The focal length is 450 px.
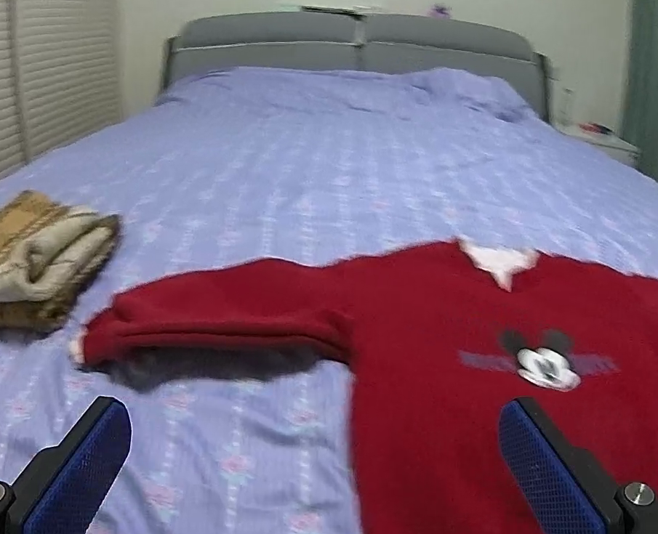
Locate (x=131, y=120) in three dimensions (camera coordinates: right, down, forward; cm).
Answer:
(-65.8, -49.1, 133.9)

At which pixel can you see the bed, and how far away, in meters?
[319,158], 0.848 meters

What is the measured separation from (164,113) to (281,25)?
86.5cm

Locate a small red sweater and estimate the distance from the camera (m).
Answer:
(464,382), 0.348 m

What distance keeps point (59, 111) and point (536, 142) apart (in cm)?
197.1

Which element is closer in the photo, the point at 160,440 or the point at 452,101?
the point at 160,440

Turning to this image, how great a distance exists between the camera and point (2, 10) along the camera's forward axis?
1182 mm

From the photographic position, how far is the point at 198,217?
58.9cm

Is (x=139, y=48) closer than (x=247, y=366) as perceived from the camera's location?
No

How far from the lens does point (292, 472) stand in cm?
29.8

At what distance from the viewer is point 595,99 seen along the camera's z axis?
2096 mm

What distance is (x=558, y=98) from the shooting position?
2.129 m

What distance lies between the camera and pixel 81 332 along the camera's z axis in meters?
0.387

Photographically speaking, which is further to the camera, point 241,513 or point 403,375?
point 403,375

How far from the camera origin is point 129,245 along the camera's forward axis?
524 mm

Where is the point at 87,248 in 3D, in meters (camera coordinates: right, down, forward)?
(-0.268, -0.022, 0.448)

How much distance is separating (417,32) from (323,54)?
1.531 feet

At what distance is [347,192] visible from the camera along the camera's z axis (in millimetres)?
677

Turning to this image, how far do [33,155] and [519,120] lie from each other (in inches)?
77.60
